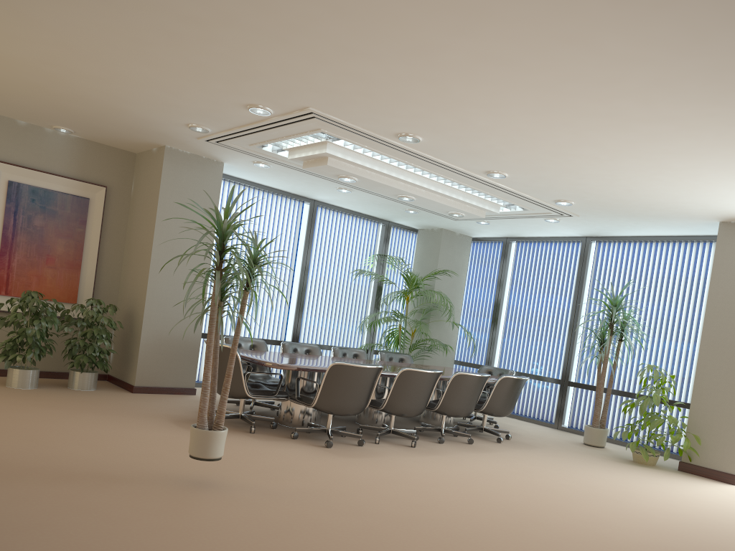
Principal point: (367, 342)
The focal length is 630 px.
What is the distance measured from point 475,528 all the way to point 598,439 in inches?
196

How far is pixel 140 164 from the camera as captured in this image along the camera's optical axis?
8224mm

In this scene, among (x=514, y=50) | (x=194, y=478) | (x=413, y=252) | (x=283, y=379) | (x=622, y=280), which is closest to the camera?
(x=514, y=50)

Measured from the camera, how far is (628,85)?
4.13 metres

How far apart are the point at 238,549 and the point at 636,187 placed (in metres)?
5.48

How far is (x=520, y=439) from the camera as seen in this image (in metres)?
8.40

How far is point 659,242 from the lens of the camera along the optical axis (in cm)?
907

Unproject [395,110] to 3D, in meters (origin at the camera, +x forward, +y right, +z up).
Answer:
(5.24, 0.23, 1.93)

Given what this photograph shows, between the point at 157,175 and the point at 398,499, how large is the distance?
17.2 feet

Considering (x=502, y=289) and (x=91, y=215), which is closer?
(x=91, y=215)

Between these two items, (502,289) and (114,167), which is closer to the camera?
(114,167)

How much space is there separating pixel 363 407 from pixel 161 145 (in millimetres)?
4122

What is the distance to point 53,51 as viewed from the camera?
4.99 metres

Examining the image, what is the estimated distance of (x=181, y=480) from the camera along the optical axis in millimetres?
4417

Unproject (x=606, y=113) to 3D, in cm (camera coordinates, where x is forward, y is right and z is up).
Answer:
(467, 176, 169)

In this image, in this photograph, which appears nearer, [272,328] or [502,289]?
[272,328]

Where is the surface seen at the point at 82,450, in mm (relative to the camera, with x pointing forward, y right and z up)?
(4835, -2180, -821)

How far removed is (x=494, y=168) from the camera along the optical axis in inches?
260

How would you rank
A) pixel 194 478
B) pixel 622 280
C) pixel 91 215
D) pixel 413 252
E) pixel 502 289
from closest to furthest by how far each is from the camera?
1. pixel 194 478
2. pixel 91 215
3. pixel 622 280
4. pixel 502 289
5. pixel 413 252

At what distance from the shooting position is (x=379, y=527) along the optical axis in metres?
4.00

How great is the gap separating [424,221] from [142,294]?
15.8 ft

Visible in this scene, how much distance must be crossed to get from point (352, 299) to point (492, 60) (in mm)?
6995

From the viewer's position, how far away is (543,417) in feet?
33.8
